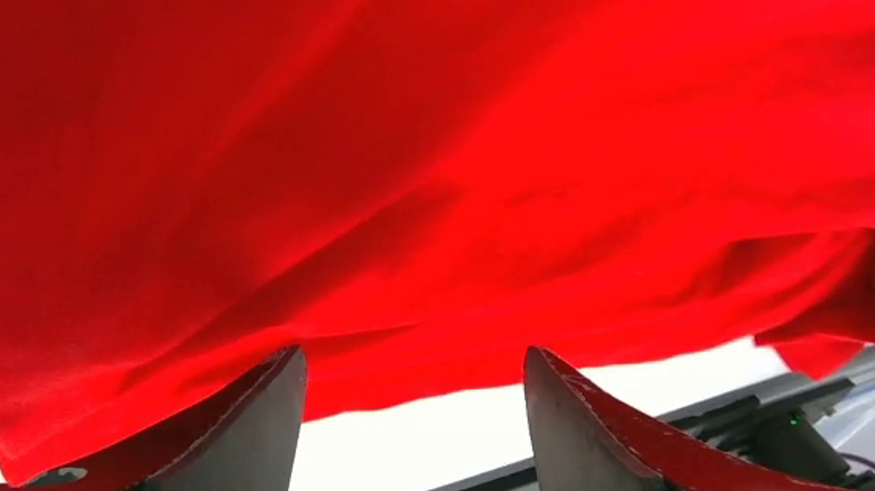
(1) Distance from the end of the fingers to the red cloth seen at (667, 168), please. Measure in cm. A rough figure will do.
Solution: Close to 13 cm.
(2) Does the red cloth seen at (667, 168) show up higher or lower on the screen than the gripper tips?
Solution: In the picture, the red cloth seen at (667, 168) appears higher than the gripper tips.
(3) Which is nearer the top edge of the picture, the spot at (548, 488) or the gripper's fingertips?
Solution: The gripper's fingertips are closer to the top edge than the spot at (548, 488).
